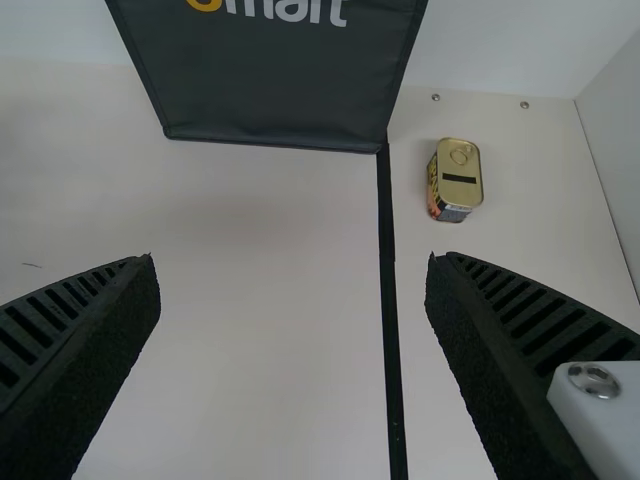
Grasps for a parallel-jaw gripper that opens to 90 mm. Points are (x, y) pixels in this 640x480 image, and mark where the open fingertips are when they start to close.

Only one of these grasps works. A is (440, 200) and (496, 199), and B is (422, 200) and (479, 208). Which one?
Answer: B

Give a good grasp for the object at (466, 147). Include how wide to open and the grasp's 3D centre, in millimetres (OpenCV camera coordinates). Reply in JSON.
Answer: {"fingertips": [[420, 194], [480, 209]], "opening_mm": 77, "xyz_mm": [164, -48, 498]}

